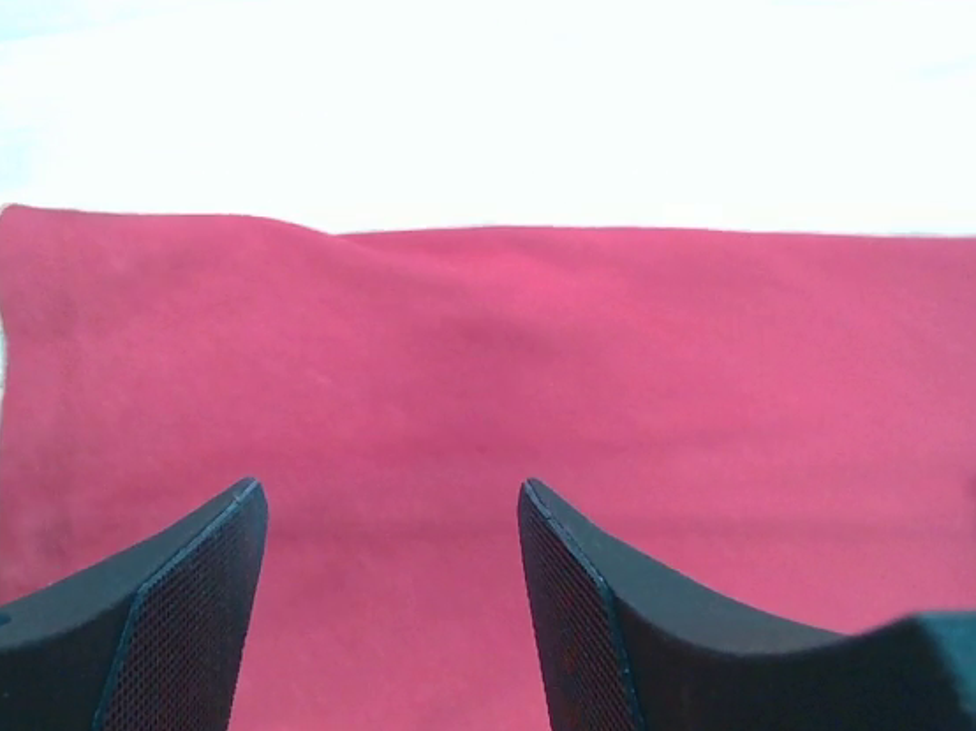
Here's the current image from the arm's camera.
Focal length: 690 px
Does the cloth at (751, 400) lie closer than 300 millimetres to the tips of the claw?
Yes.

